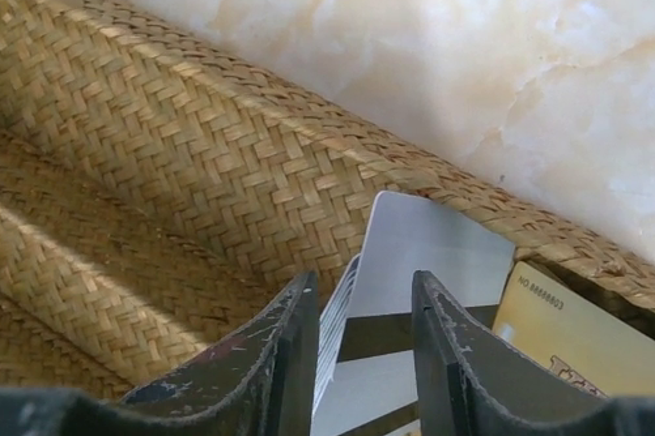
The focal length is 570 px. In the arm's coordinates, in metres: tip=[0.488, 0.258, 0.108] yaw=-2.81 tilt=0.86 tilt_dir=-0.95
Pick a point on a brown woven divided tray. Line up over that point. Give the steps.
Brown woven divided tray: at (93, 183)
Going straight down, the gripper lands at: (367, 280)
Error right in the image ≈ -0.162 m
Error up in the image ≈ 0.023 m
Image right, in the arm's axes = (cos(yaw), sin(yaw)) = (cos(-2.81), sin(-2.81)) = (-0.946, -0.326)
Image up, in the arm's axes = (-sin(yaw), cos(yaw)) = (0.326, -0.946)
Move = error right × image right + error up × image up = -0.162 × (-0.946, -0.326) + 0.023 × (0.326, -0.946) = (0.161, 0.031) m
Goal = tip + move = (0.488, 0.258) + (0.161, 0.031) = (0.649, 0.289) m
Distance to move = √(0.161² + 0.031²) = 0.164 m
Lined up already (within 0.02 m)? 0.164 ≥ 0.02, so no
